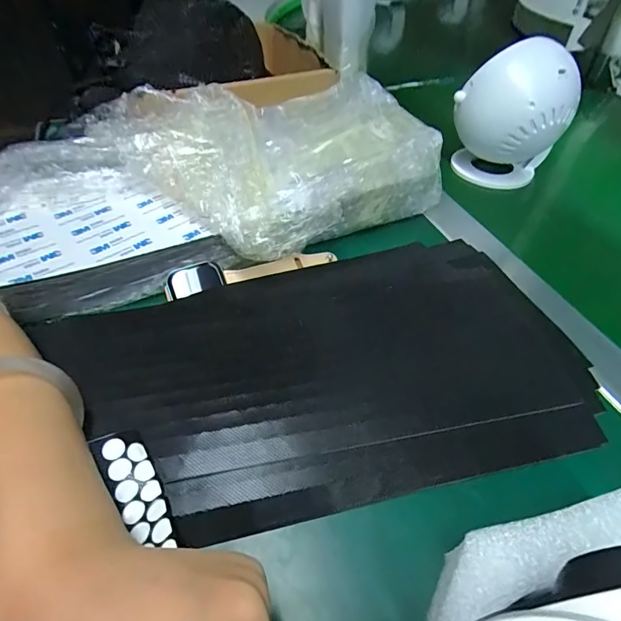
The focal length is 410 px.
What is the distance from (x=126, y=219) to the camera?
12.22 inches

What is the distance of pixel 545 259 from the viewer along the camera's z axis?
835 mm

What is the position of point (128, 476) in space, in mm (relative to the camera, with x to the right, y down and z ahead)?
(-87, 79, 197)

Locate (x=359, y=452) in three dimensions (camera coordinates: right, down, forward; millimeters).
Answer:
(26, 75, 219)

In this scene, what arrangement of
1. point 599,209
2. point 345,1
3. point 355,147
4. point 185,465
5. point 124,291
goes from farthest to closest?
point 599,209 > point 345,1 > point 355,147 > point 124,291 > point 185,465

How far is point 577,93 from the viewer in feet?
1.215

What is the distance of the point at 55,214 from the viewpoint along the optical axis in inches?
12.10

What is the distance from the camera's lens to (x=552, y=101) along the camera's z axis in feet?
1.189

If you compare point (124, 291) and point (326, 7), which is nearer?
point (124, 291)

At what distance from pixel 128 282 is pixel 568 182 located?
785 millimetres

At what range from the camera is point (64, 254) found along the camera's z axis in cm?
28.0

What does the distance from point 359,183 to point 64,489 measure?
270mm

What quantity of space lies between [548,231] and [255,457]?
0.809 m

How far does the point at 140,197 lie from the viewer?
12.86 inches

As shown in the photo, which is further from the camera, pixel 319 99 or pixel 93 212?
pixel 319 99

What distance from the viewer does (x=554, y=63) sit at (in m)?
0.353

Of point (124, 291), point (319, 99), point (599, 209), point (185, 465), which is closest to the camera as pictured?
point (185, 465)

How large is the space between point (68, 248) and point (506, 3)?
4.304 feet

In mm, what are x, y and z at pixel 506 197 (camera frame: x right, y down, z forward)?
(374, -217, 790)

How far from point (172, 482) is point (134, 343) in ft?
0.385

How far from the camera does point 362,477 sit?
0.695 feet

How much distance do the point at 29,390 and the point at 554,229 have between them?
883mm

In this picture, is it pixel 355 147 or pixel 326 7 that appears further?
pixel 326 7
